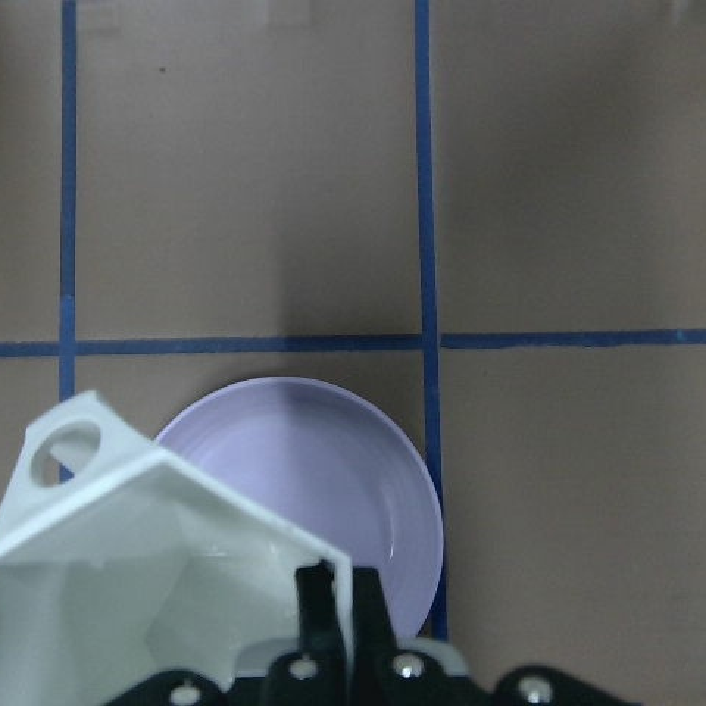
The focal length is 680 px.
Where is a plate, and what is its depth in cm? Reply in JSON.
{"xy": [299, 444], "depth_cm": 44.0}
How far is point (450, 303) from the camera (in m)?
0.453
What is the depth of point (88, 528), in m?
0.167
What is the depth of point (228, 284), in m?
0.451
